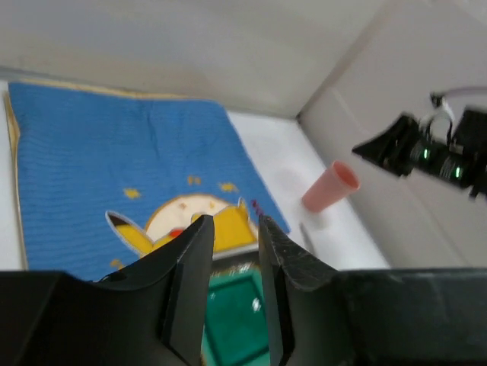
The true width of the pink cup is 2.8 in.
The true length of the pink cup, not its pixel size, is 5.5 in.
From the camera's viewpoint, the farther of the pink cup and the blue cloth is the pink cup.
